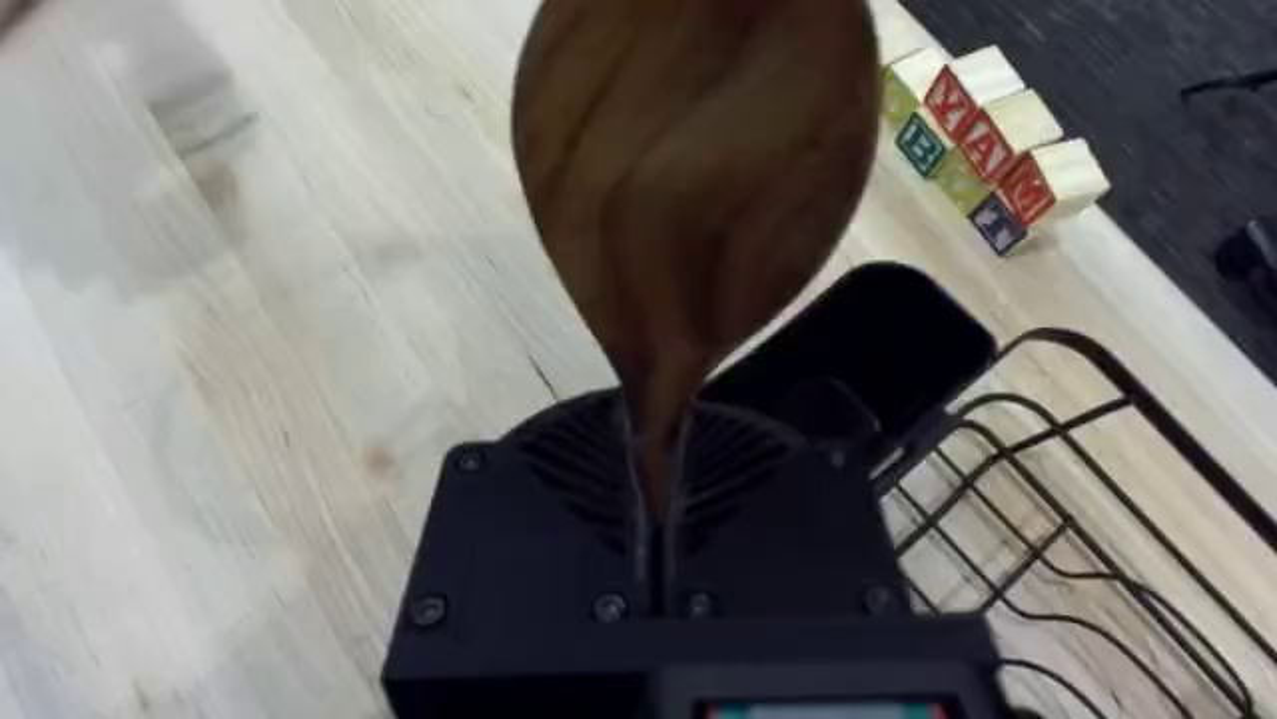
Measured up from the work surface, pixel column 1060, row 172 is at 5.9 centimeters.
